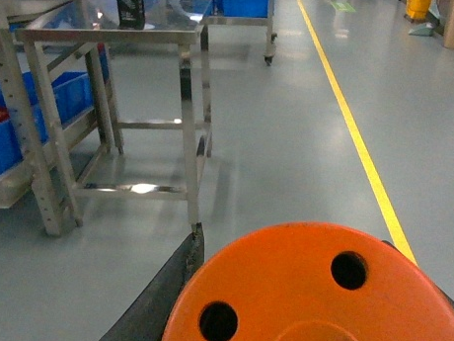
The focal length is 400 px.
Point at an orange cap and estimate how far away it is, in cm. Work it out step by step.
Position in the image: (321, 315)
Opposite edges: (176, 303), (449, 303)
Apparent size = 449 − 176 = 273 px
Real size ≈ 4.9 cm
Depth = focal length × real size ÷ apparent size = 400 × 4.9 ÷ 273 = 7.2 cm
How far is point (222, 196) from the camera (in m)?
1.81
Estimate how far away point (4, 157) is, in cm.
128.4
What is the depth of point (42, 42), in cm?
123.2
